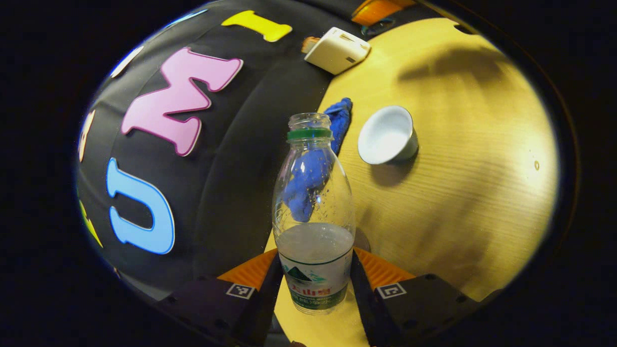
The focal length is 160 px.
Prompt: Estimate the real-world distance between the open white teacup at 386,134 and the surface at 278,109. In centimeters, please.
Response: 39.3 cm.

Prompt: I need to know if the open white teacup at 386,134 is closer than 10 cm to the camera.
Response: No.

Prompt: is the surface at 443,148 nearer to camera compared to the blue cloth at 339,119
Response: Yes.

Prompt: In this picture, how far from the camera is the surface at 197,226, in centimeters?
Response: 38.4 cm.

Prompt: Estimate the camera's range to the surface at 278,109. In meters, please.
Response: 0.470 m.

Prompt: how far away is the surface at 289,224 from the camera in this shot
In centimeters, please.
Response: 8.7 cm.

